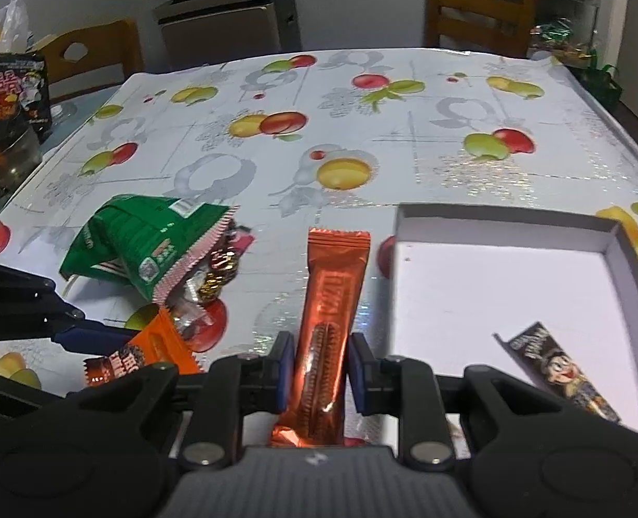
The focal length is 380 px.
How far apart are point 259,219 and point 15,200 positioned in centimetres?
38.3

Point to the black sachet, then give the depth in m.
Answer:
[557, 374], 0.200 m

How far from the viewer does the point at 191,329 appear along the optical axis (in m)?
0.271

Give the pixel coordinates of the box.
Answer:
[619,239]

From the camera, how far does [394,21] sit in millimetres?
1296

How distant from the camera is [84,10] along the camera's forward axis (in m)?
1.271

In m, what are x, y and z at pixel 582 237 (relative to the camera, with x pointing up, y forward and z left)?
(0.016, 0.264, -0.218)

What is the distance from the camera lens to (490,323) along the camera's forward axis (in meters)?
0.248

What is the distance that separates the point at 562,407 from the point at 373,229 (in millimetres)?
266

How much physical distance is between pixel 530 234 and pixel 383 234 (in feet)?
0.406

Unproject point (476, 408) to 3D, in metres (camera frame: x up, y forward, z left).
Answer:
(-0.034, 0.078, -0.036)

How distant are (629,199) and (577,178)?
65 mm

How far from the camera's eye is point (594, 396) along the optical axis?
18.0cm

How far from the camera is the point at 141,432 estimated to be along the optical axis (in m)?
0.060

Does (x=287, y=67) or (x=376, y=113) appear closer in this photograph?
(x=376, y=113)

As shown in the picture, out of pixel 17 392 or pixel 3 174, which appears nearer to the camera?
pixel 17 392

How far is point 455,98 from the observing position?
468 millimetres

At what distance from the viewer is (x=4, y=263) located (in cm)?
35.8

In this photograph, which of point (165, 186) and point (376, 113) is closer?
point (165, 186)
